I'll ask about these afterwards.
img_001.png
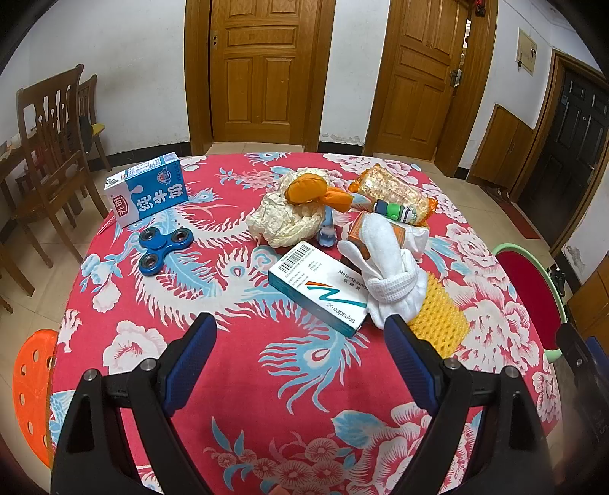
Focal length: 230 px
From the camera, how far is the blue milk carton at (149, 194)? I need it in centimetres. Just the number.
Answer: 24.9
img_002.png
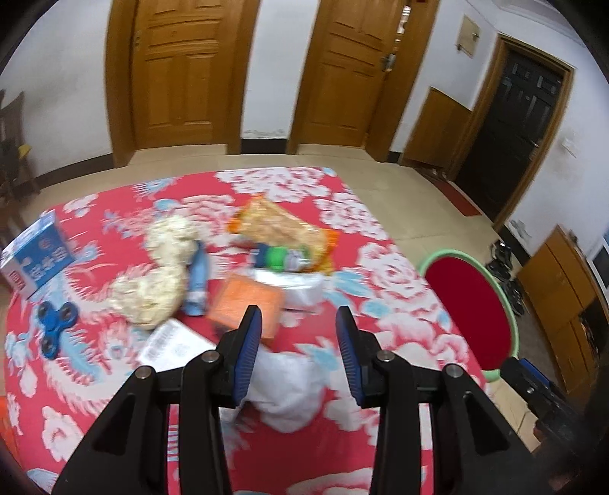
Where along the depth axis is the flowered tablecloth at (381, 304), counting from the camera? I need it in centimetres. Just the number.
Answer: 23.9
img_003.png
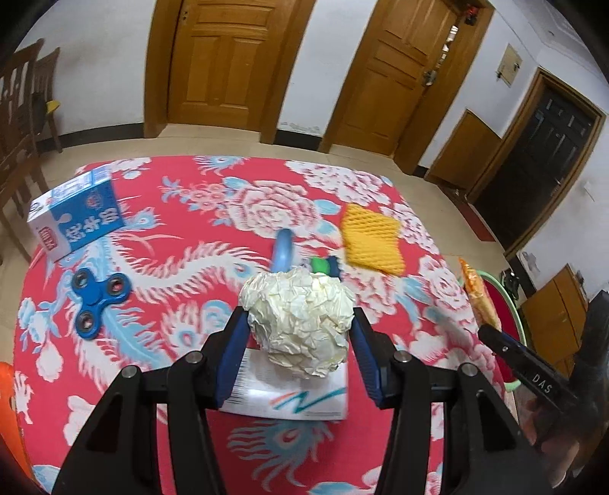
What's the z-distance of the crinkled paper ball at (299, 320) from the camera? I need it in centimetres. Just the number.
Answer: 9.7
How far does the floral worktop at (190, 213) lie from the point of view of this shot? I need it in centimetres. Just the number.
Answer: 24.3
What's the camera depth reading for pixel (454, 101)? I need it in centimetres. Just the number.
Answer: 137.7
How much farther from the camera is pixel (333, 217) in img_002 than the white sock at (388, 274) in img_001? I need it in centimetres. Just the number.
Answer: 17.3
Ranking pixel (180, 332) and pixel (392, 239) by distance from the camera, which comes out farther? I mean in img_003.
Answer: pixel (392, 239)
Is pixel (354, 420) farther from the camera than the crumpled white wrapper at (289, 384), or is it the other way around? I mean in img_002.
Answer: pixel (354, 420)
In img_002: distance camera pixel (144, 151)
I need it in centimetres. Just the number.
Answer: 144.2
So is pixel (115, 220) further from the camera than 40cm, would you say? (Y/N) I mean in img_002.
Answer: N
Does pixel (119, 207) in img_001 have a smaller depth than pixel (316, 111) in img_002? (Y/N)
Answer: Y
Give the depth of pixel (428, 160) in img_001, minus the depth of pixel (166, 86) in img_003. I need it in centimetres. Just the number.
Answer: 80.8
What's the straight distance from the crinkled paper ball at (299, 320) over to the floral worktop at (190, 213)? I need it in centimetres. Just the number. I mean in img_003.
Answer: 20.5
